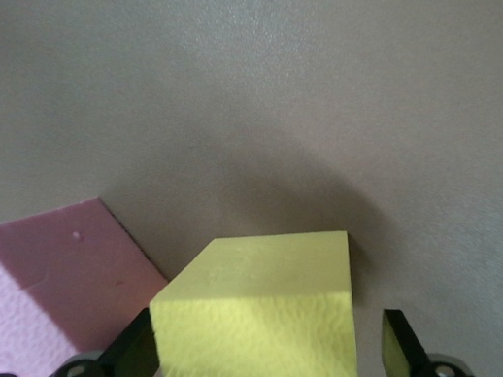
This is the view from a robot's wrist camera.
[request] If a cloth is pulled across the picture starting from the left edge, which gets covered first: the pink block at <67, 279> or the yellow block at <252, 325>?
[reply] The pink block
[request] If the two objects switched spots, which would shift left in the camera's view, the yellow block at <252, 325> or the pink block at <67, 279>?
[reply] The yellow block
